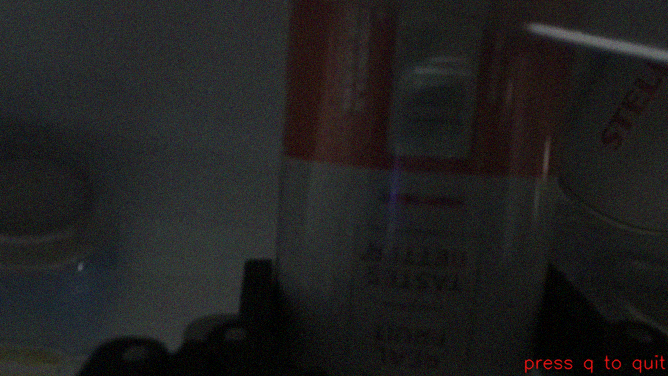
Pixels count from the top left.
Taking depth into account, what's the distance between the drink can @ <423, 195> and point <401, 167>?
~0.7 cm
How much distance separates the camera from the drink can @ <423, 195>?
The camera is 12.8 cm from the drink can @ <423, 195>.
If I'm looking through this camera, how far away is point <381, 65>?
Somewhere near 12.7 cm.
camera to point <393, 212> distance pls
About 12.9 cm from the camera.
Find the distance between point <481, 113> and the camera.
That's 12.8 cm.
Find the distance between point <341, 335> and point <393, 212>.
2.9 cm
